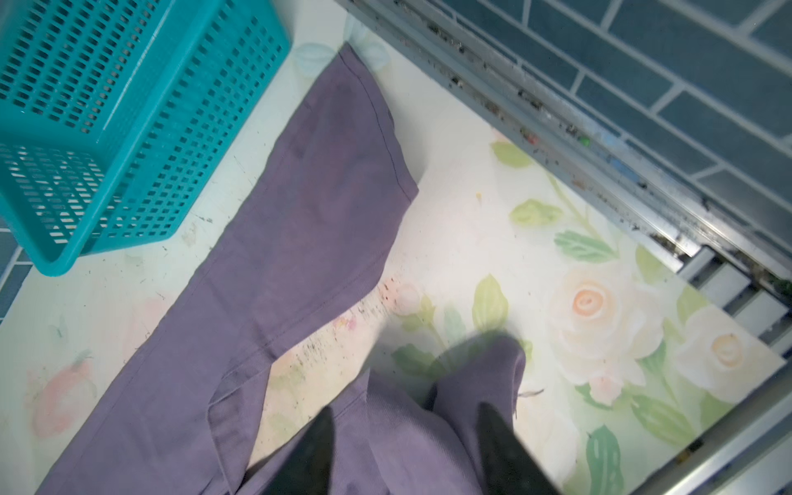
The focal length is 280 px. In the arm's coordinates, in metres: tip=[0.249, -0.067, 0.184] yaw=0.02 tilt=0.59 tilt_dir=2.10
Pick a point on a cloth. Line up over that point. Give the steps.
Cloth: at (166, 435)
Going straight down, the gripper lands at: (457, 320)
Gap right in the picture ≈ -0.374 m
Gap up in the picture ≈ -0.156 m
Picture right, in the arm's axes = (cos(yaw), sin(yaw)) = (cos(0.02), sin(0.02)) = (1.000, 0.020)
Picture up, in the arm's axes = (-sin(yaw), cos(yaw)) = (-0.020, 1.000)
Move = gap right × picture right + gap up × picture up = -0.374 × (1.000, 0.020) + (-0.156) × (-0.020, 1.000) = (-0.371, -0.163) m
Goal = tip + move = (0.249, -0.067) + (-0.371, -0.163) = (-0.122, -0.230) m
Length of the move = √((-0.371)² + (-0.163)²) = 0.405 m
Already lined up (within 0.02 m)? 0.405 ≥ 0.02, so no
